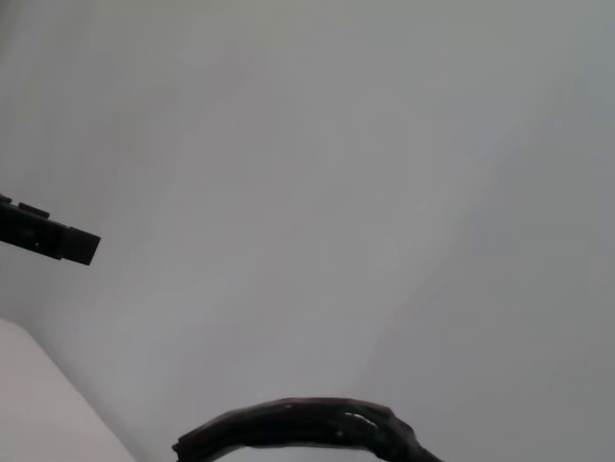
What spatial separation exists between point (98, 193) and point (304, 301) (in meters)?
0.287

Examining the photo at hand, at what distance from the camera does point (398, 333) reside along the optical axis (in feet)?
1.452

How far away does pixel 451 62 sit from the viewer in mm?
475

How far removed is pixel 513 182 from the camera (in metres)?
0.426

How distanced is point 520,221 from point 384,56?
0.180 m

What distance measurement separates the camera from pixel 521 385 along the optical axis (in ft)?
1.280

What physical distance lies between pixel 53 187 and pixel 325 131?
1.130 ft

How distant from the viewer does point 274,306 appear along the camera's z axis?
1.663ft

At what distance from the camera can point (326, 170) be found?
1.685 ft

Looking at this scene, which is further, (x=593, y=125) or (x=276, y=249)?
(x=276, y=249)

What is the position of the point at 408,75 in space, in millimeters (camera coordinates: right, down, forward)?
(77, -119, 494)

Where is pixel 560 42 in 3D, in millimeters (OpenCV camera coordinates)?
(168, -126, 432)

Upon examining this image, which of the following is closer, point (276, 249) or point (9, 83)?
point (276, 249)

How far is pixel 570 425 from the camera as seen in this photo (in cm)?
37.0

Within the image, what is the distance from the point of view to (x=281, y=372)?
1.593 ft

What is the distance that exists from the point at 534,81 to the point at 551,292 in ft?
0.474

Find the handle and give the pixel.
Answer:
(326, 428)

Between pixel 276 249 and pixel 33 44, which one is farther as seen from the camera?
pixel 33 44
